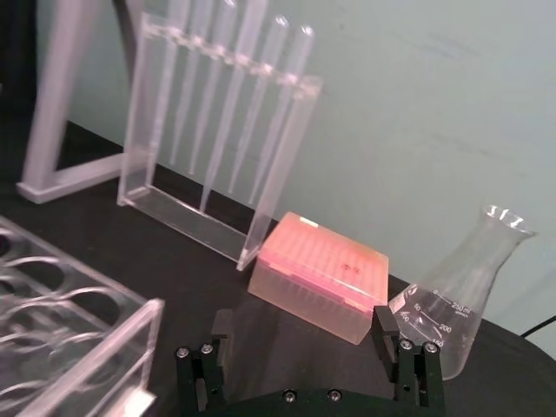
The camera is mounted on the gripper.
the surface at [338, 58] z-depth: 62 cm
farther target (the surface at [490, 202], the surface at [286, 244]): the surface at [490, 202]
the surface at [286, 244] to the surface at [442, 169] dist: 44 cm
